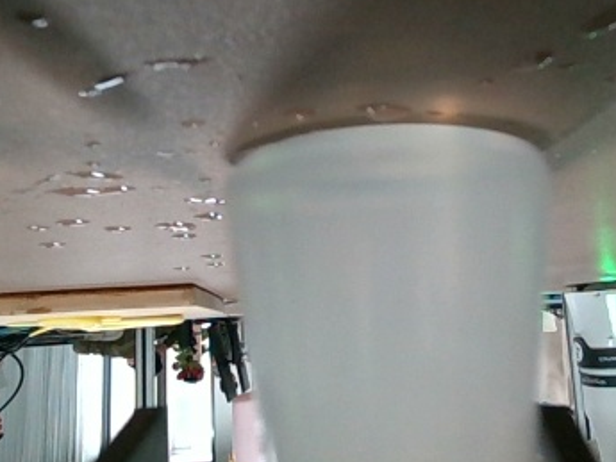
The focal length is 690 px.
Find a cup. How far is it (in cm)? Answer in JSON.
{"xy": [391, 238], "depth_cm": 12.4}
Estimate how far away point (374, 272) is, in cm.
12.4
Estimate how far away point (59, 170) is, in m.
0.146
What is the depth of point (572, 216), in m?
0.278
